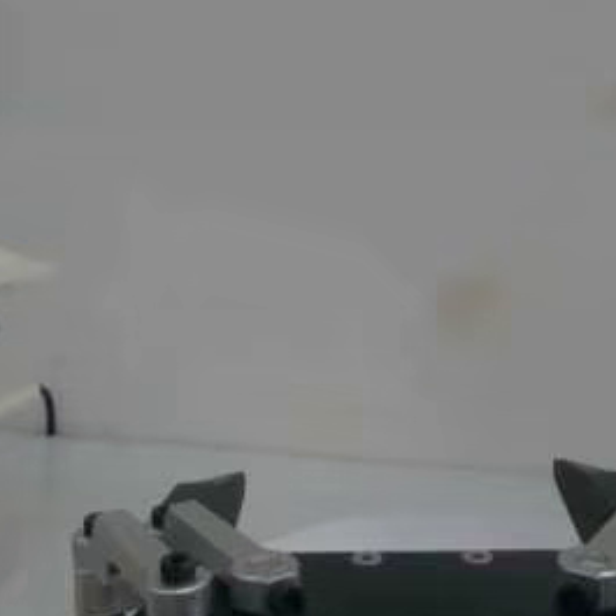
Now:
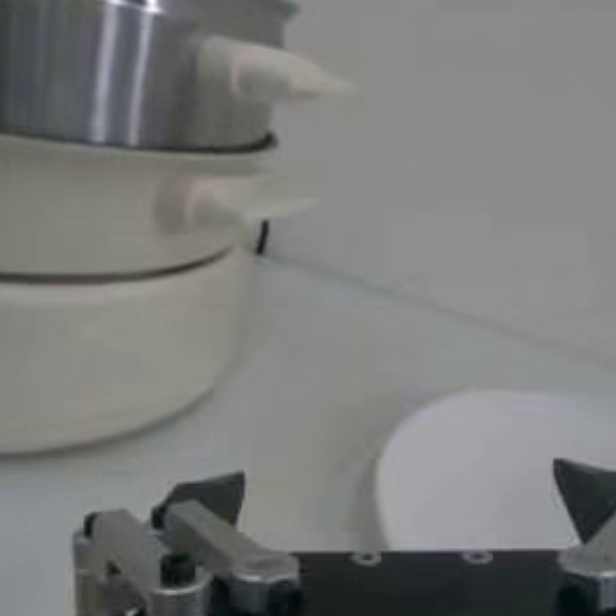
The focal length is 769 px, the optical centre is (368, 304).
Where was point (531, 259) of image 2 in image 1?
[331, 378]
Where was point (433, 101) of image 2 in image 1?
[201, 245]
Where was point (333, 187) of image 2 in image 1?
[121, 347]
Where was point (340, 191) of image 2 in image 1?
[129, 351]
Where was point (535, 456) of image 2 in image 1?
hidden
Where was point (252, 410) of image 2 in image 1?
out of view
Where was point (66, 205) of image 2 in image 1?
out of view
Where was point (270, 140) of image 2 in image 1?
out of view
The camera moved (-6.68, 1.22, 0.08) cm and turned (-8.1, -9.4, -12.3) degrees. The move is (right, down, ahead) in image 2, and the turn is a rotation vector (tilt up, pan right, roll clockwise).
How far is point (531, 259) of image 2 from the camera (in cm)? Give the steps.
Match in image 1: (331, 378)
Lens distortion: small
Corrected for the turn = (331, 378) rotated by (8.1, 9.4, 12.3) degrees = (453, 274)
Shift in x = 453 − 531 = -78 px
Pixels from centre = 453 − 368 = 85 px
Depth = (focal length × move right − pixels from centre × move ahead) ÷ shift = (769 × (-6.68) − 85 × 0.08) ÷ (-78) = (-5136.92 − 6.8) ÷ (-78) = -5143.72 ÷ (-78) = 65.9 cm
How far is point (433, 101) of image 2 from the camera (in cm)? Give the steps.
Match in image 1: (201, 245)
Lens distortion: small
Corrected for the turn = (201, 245) rotated by (8.1, 9.4, 12.3) degrees = (355, 115)
Shift in x = 355 − 433 = -78 px
Pixels from centre = 355 − 368 = -13 px
Depth = (focal length × move right − pixels from centre × move ahead) ÷ shift = (769 × (-6.68) − (-13) × 0.08) ÷ (-78) = (-5136.92 − (-1.04)) ÷ (-78) = -5135.88 ÷ (-78) = 65.8 cm
